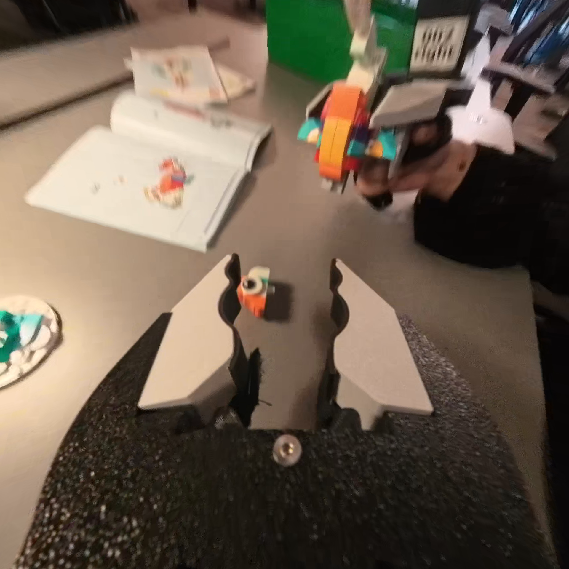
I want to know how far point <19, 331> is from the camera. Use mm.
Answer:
approximately 153 mm
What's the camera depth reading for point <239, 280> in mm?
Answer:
approximately 128 mm
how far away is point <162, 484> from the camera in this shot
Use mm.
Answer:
approximately 45 mm
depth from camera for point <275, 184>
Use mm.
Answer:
approximately 280 mm
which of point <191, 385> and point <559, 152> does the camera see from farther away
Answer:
point <559, 152>
